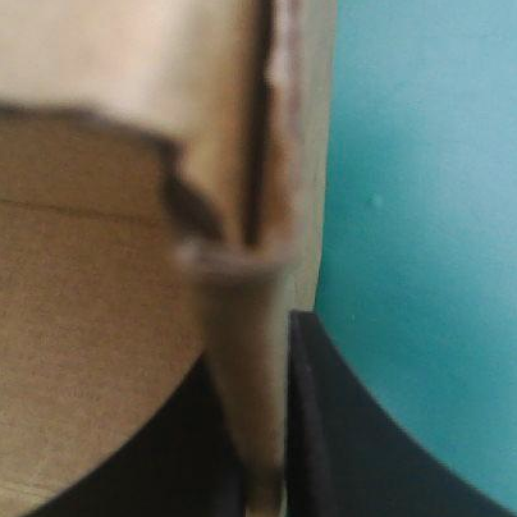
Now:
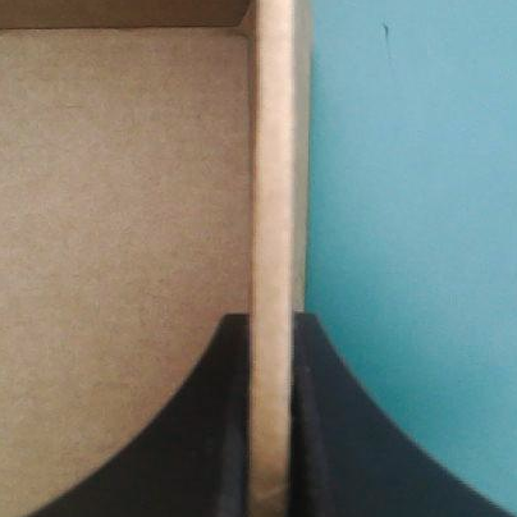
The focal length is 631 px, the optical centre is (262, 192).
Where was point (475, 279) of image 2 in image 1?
out of view
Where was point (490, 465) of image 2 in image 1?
[507, 95]
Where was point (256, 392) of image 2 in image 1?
moved
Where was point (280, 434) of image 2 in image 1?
moved
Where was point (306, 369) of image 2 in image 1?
on the gripper
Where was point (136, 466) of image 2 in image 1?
on the gripper
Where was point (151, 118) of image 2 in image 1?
out of view
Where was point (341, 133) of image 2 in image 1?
out of view
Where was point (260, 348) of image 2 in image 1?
moved
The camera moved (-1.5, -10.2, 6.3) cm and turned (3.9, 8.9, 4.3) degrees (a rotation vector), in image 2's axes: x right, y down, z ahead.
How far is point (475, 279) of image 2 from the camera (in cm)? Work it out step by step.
In image 1: out of view, so can't triangulate
Depth by eye ~ 18.9 cm
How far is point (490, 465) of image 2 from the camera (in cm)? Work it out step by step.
In image 1: (507, 95)
Lens distortion: small
Corrected for the turn = (507, 95) rotated by (-3.9, -8.9, -4.3) degrees = (392, 128)
Parallax in y = 128 - 465 = -337 px
Pixels from centre = 128 - 192 = -64 px
Depth = (focal length * move down - pixels from centre * move ahead) / parallax = (631 * (-10.2) - (-64) * 6.3) / (-337) = (-6436.2 - (-403.2)) / (-337) = -6033 / (-337) = 17.9 cm
